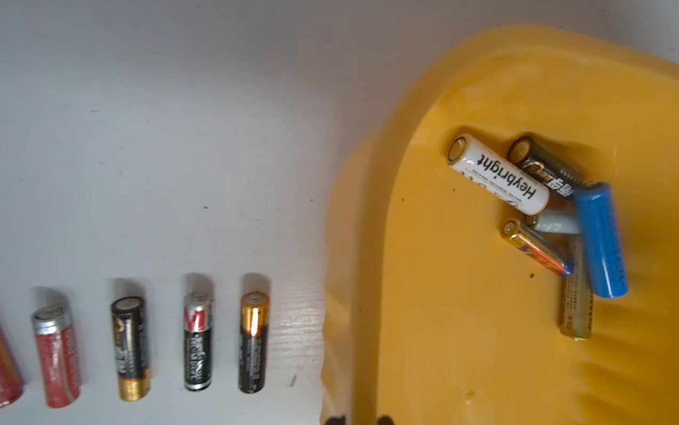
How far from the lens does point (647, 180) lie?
0.479ft

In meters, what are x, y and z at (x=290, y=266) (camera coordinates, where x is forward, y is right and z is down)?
(0.178, -0.024, 0.025)

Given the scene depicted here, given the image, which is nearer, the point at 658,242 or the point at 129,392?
the point at 658,242

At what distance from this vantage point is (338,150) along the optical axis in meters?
0.164

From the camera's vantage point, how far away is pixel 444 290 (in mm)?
162

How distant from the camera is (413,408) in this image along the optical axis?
16.3cm

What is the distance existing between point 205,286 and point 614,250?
0.190m

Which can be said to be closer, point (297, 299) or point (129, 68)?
point (129, 68)

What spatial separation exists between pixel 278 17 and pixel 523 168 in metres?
0.118

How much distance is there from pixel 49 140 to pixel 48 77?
2.4 centimetres

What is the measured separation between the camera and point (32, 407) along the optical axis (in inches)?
7.69

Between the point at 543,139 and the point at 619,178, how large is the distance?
0.134 ft

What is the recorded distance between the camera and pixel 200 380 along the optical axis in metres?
0.181

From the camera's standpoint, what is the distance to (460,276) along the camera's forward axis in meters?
0.164

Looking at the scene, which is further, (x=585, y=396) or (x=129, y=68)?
(x=585, y=396)

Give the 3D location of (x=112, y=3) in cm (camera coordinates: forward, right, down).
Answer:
(14.7, -8.6, -7.5)

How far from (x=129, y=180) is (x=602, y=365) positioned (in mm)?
242

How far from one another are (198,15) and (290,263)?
0.105 m

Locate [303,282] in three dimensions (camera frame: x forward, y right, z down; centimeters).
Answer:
(18.1, -1.8, 3.3)

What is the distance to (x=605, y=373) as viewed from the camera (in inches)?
6.69

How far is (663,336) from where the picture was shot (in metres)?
0.148
